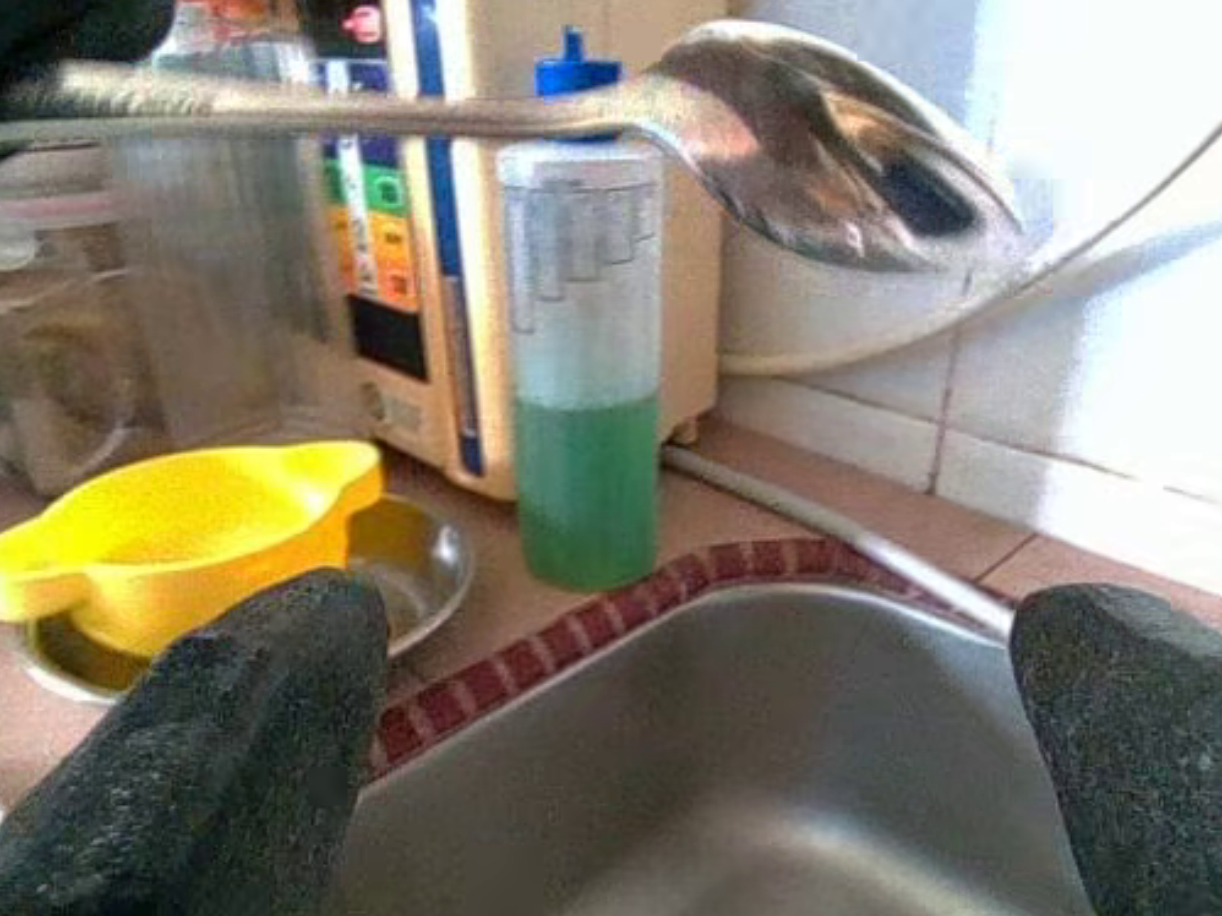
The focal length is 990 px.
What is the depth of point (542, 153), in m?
0.342
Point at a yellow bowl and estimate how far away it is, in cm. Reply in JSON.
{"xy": [157, 544], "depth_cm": 38.9}
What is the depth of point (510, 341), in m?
0.382
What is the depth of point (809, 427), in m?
0.522
